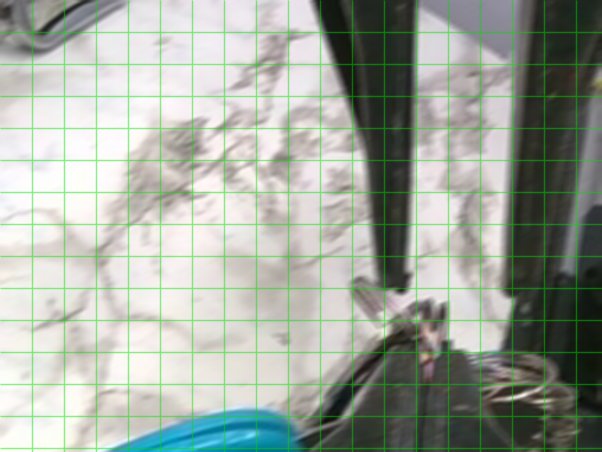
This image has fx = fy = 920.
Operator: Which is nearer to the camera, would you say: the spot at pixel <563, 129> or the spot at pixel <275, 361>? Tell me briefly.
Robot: Looks like the spot at pixel <563, 129>.
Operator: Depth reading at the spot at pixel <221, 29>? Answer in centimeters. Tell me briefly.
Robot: Maybe 60.8 centimeters.
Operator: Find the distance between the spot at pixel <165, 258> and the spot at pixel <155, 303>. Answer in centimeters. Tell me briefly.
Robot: My estimate is 2.9 centimeters.
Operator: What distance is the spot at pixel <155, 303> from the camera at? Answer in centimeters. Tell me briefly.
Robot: Roughly 42.6 centimeters.
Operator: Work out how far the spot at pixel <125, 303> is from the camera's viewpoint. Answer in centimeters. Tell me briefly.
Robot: 42.0 centimeters from the camera.
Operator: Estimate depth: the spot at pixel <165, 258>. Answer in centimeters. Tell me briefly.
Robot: 44.8 centimeters, roughly.
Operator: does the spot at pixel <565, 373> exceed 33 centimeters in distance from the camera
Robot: Yes.
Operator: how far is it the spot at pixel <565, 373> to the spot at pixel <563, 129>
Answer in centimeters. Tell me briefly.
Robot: I get 38.5 centimeters.
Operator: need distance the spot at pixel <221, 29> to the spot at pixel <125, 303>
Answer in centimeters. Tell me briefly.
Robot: Roughly 24.8 centimeters.
